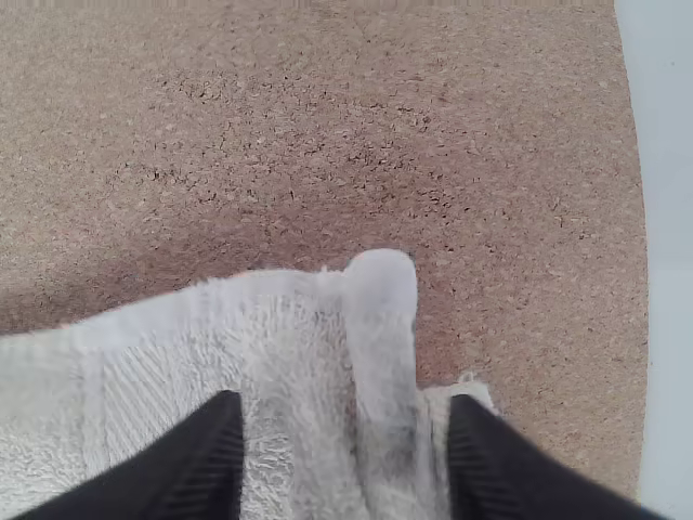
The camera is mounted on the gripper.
From the look of it, the point at (x=213, y=417) is 94 millimeters from the camera.
Measured from the camera, the point at (x=200, y=384) is 132 millimeters away.
In this image, the depth of the point at (x=127, y=494) is roughly 63 millimeters.
